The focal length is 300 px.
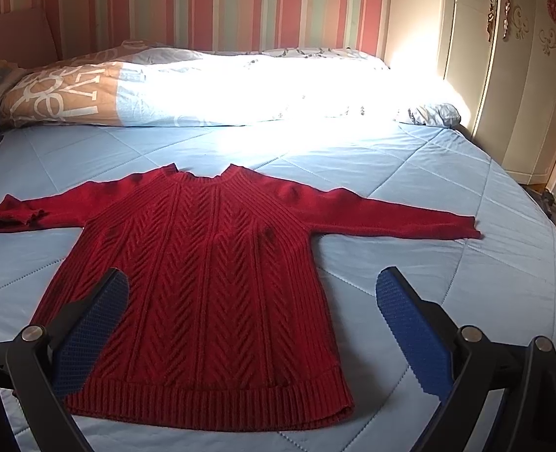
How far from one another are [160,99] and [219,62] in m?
0.329

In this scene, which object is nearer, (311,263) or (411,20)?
(311,263)

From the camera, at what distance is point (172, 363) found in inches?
12.64

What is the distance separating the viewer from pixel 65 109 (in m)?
0.789

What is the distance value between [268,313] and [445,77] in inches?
57.41

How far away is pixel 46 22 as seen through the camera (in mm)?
1187

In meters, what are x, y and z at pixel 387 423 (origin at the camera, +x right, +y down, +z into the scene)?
(0.134, 0.239, 0.290)

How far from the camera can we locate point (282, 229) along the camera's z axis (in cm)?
54.0

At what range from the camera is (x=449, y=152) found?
0.878 m

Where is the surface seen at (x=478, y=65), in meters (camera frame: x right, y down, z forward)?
(1.087, -0.780, 1.175)

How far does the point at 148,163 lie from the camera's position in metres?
0.700

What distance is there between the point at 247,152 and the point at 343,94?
0.428 meters

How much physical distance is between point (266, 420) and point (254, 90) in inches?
34.69

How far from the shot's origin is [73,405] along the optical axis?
0.252 meters

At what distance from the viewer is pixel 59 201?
0.536 meters

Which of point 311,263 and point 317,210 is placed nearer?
point 311,263

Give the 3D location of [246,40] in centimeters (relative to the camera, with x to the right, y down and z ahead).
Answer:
(-17.3, -109.4, 155.4)

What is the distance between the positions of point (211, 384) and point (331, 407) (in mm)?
132

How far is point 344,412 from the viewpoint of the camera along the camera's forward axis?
0.278m

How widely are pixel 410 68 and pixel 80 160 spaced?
1649 millimetres

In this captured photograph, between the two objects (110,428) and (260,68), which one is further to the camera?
(260,68)

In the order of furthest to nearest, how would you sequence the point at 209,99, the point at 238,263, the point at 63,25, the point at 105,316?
the point at 63,25
the point at 209,99
the point at 238,263
the point at 105,316

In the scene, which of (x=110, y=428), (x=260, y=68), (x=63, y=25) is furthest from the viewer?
(x=63, y=25)
